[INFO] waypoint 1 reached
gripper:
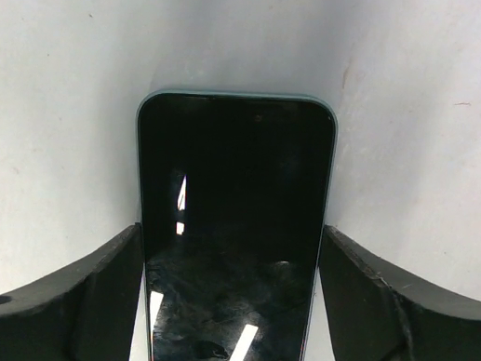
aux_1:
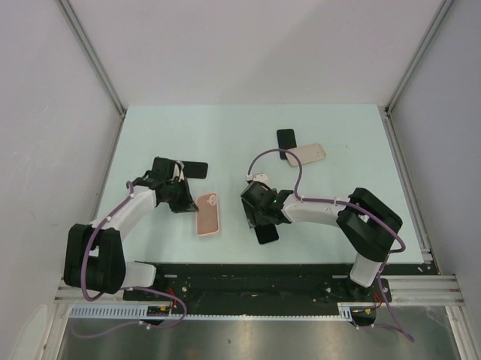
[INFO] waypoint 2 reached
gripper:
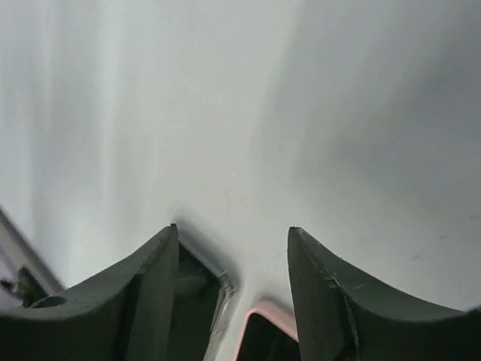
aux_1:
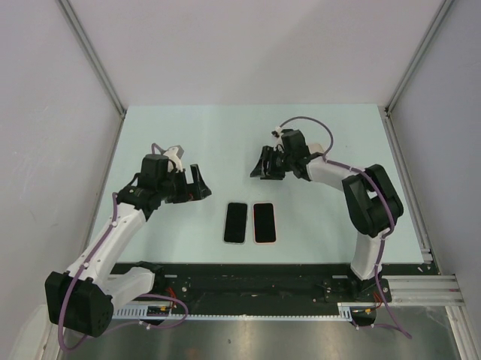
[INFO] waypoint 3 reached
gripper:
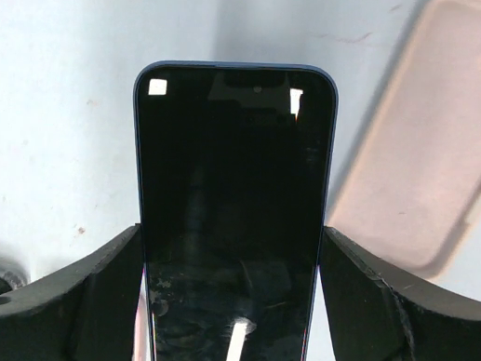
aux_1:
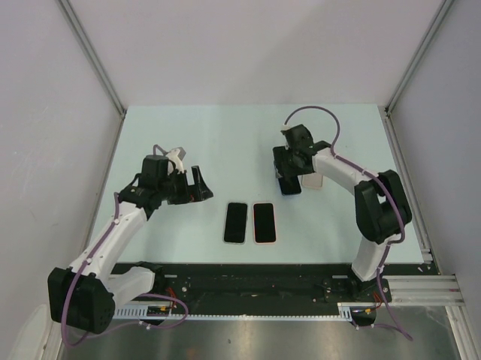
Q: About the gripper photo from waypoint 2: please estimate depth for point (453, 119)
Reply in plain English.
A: Roughly 149 millimetres.
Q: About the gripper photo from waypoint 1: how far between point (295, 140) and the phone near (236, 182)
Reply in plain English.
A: About 27 millimetres, straight-line.
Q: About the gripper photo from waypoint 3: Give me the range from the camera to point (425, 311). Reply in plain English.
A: Close to 67 millimetres.
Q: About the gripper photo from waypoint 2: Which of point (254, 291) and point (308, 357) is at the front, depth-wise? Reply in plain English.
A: Point (308, 357).
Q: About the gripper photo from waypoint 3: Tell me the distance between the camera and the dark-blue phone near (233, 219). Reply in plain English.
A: That's 137 millimetres.
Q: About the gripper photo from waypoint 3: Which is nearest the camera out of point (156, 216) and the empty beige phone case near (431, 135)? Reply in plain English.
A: It's point (156, 216).
